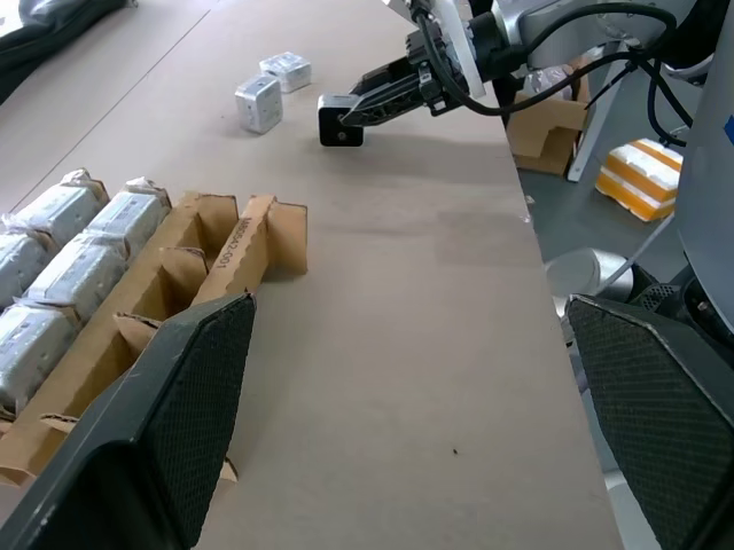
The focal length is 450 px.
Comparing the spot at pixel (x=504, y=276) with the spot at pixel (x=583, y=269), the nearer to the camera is the spot at pixel (x=504, y=276).
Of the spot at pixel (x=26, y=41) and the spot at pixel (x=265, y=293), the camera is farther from the spot at pixel (x=26, y=41).
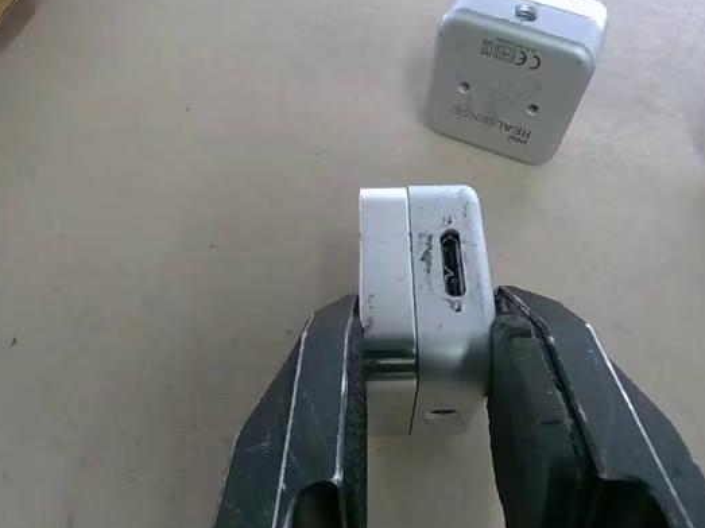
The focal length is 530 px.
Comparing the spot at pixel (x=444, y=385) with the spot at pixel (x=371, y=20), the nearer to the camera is the spot at pixel (x=444, y=385).
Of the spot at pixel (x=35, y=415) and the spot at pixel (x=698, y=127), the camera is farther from the spot at pixel (x=698, y=127).
